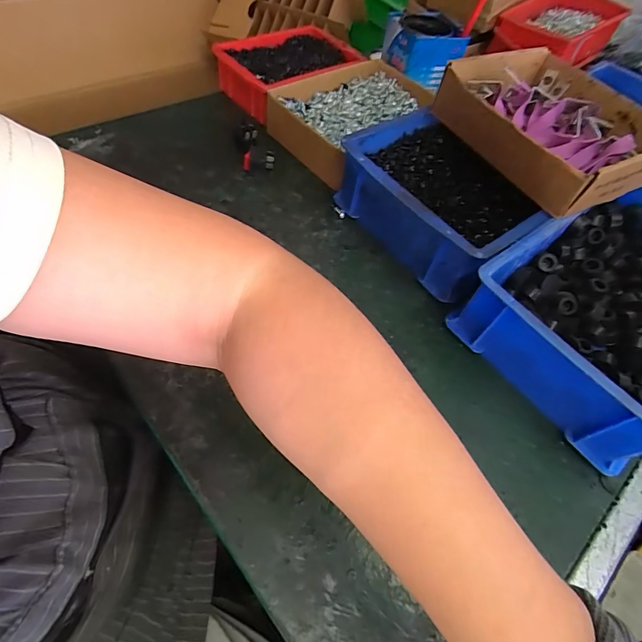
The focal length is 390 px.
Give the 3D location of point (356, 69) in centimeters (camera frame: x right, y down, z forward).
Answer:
(5.2, -37.1, 57.7)

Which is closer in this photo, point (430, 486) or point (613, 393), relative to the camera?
point (430, 486)

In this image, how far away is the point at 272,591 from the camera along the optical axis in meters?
0.268

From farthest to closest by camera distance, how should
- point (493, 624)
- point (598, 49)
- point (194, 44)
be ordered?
1. point (194, 44)
2. point (598, 49)
3. point (493, 624)

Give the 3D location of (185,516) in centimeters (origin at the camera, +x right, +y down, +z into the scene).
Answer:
(-15.9, 22.8, 45.7)

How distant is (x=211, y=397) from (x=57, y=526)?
143 mm

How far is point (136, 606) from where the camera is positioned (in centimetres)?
36.9

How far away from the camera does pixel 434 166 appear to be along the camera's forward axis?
0.485 m

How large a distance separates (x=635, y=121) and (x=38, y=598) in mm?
726

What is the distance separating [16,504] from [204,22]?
0.959 metres

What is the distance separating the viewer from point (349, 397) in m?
0.162

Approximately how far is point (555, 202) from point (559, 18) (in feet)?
1.757

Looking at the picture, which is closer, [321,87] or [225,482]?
[225,482]

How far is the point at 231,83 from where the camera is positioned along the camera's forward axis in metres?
0.551

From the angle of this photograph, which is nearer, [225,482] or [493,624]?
[493,624]

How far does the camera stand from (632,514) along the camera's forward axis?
32.8cm

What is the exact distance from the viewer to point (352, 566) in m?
0.281

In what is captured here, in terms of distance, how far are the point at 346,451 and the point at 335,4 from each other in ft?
3.118

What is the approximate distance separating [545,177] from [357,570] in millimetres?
382

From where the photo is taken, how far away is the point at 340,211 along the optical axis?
475 mm

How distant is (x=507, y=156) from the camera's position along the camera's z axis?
1.340 feet

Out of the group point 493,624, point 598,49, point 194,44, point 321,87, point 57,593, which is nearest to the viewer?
point 493,624

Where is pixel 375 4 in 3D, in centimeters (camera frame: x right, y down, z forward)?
(11.4, -66.3, 81.9)
